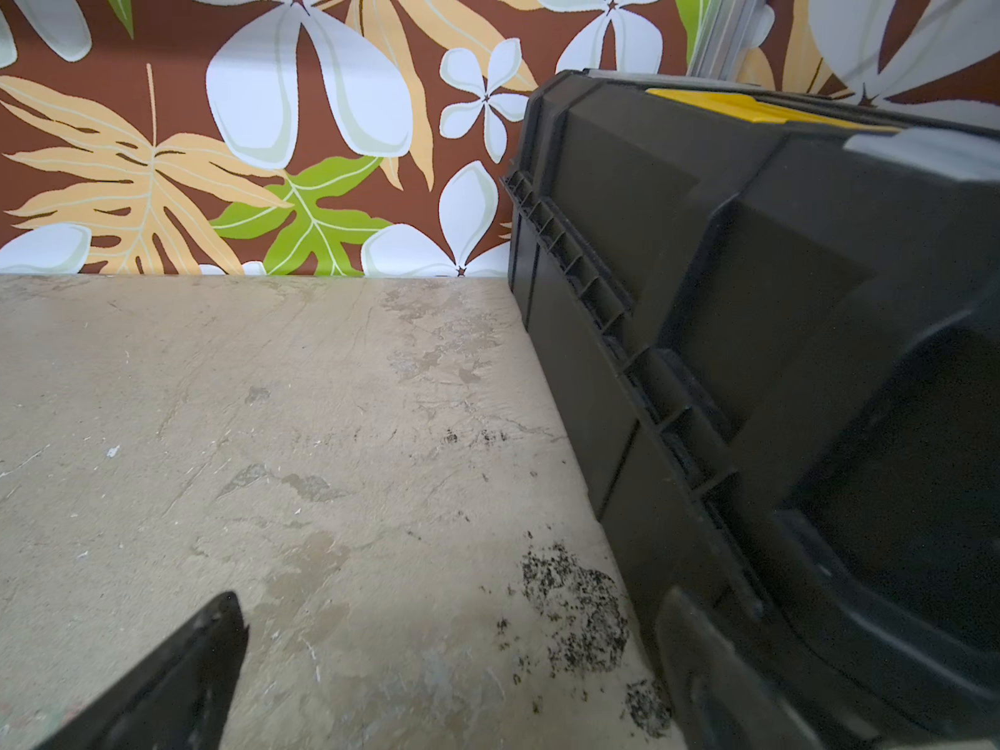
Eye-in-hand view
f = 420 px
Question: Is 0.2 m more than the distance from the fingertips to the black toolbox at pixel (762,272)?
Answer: Yes

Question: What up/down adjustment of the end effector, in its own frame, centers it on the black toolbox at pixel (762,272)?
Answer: Up: 0.057 m

